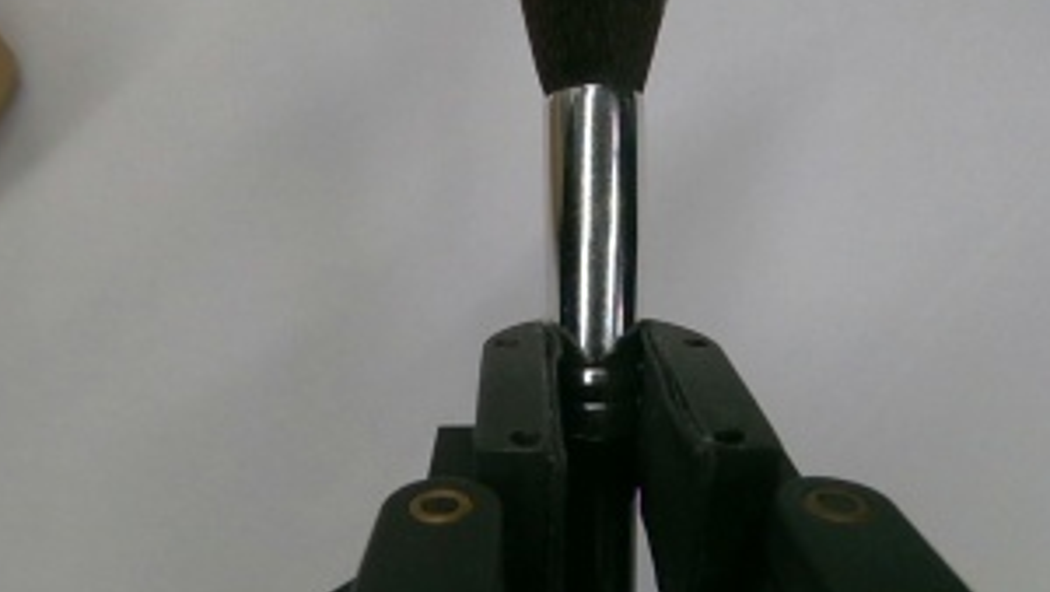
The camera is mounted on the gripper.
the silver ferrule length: 3.2 cm
